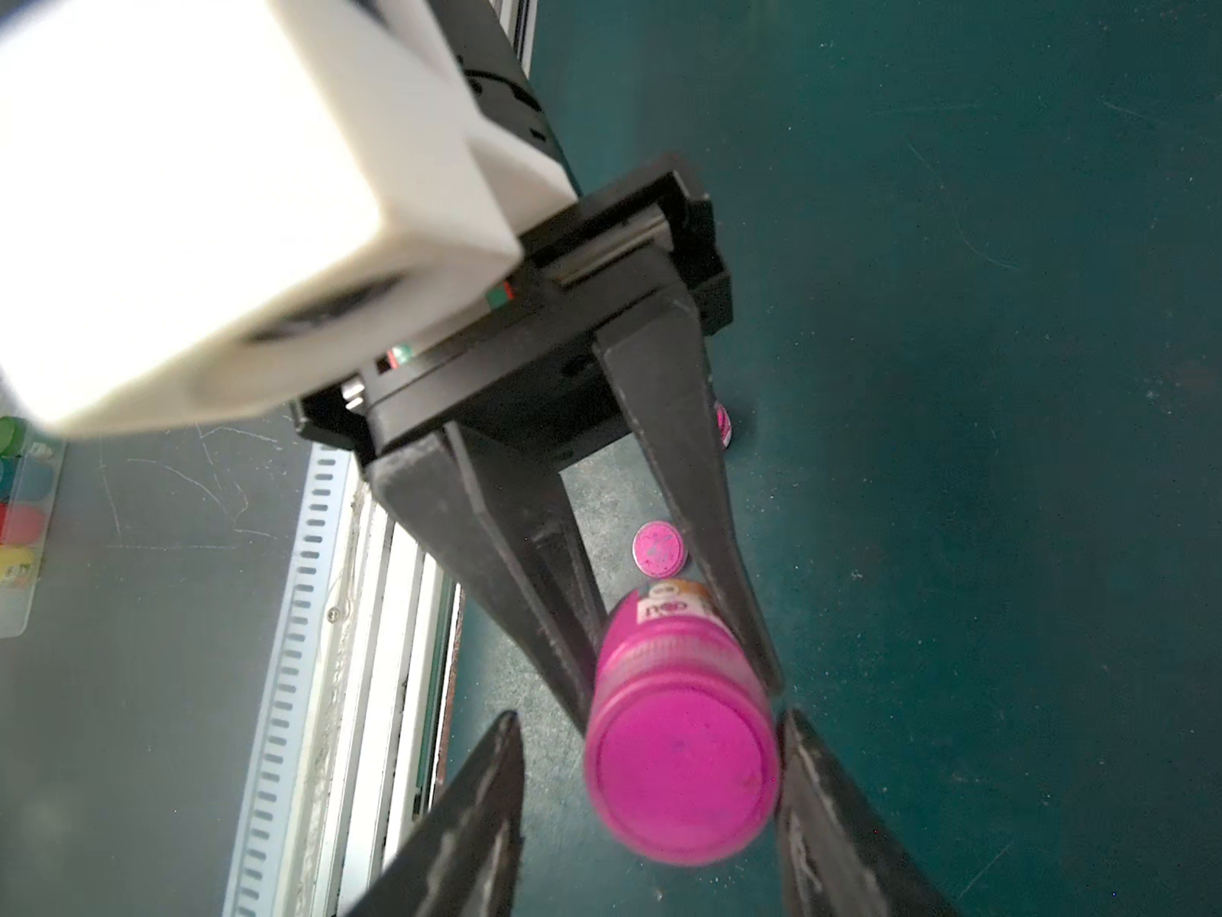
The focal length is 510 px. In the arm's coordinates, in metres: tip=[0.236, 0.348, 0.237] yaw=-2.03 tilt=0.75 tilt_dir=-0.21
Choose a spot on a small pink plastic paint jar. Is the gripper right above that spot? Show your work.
Small pink plastic paint jar: pixel (680, 733)
Spot straight below the gripper: (638, 741)
Error right in the picture: about 0.010 m
Error up in the picture: about 0.005 m
Picture right, in the arm's axes = (cos(yaw), sin(yaw)) = (cos(-2.03), sin(-2.03)) = (-0.443, -0.896)
Picture up, in the arm's axes = (-sin(yaw), cos(yaw)) = (0.896, -0.443)
Move = error right * picture right + error up * picture up = 0.010 * (-0.443, -0.896) + 0.005 * (0.896, -0.443) = (0.000, -0.011) m
Goal = tip + move = (0.236, 0.348) + (0.000, -0.011) = (0.236, 0.337) m
Distance to move = sqrt(0.000^2 + (-0.011)^2) = 0.011 m
Lined up (within 0.02 m)? 0.011 < 0.02, so yes
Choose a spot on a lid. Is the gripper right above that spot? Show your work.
Lid: pixel (659, 552)
Spot straight below the gripper: (638, 741)
Error right in the picture: about -0.036 m, ignoring height (the point only appears right of the landing spot because of the viewpoint)
Error up in the picture: about 0.049 m
Picture right, in the arm's axes = (cos(yaw), sin(yaw)) = (cos(-2.03), sin(-2.03)) = (-0.443, -0.896)
Picture up, in the arm's axes = (-sin(yaw), cos(yaw)) = (0.896, -0.443)
Move = error right * picture right + error up * picture up = -0.036 * (-0.443, -0.896) + 0.049 * (0.896, -0.443) = (0.060, 0.011) m
Goal = tip + move = (0.236, 0.348) + (0.060, 0.011) = (0.296, 0.359) m
Distance to move = sqrt(0.060^2 + 0.011^2) = 0.061 m
Lined up (within 0.02 m)? 0.061 >= 0.02, so no
